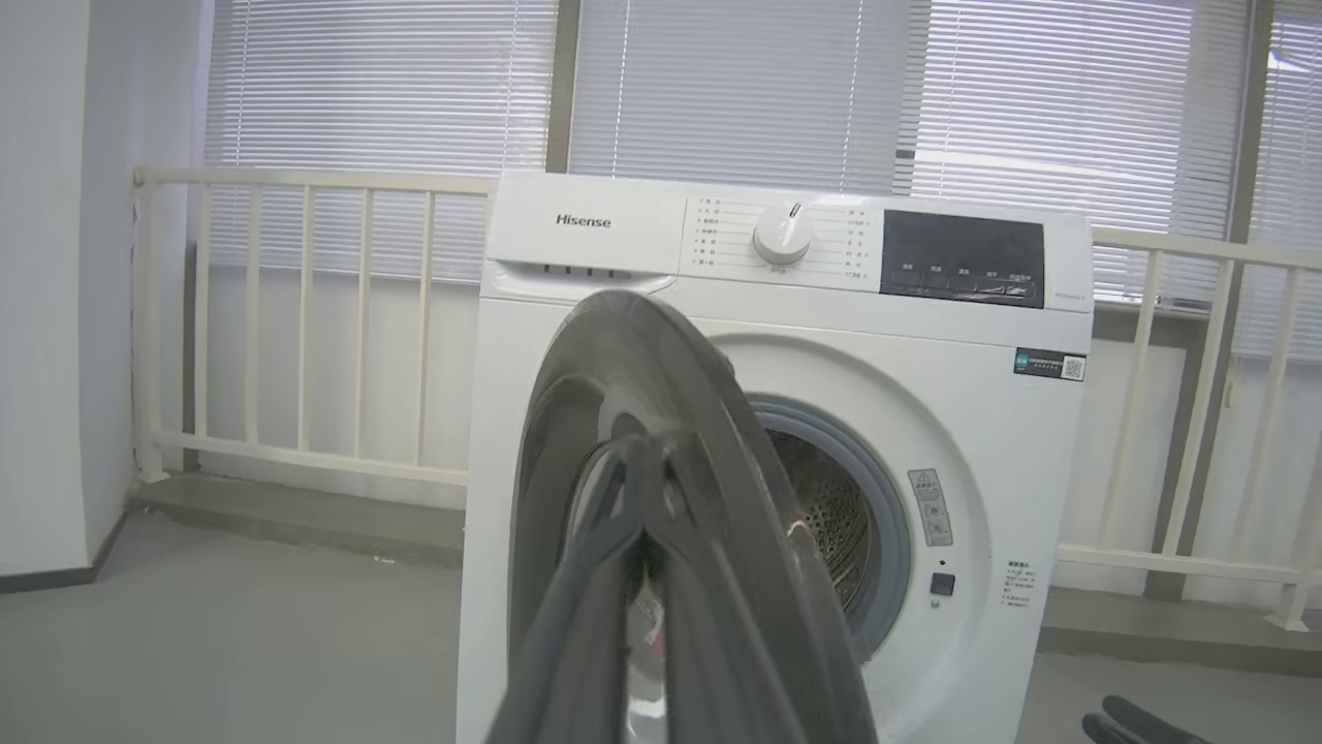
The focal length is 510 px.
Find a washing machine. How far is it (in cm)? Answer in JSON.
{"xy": [892, 311], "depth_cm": 45.1}
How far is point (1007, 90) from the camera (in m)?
1.23
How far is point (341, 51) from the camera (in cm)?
136.7
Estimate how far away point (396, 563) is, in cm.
130.9
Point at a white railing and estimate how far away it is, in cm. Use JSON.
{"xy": [158, 437], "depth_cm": 142.4}
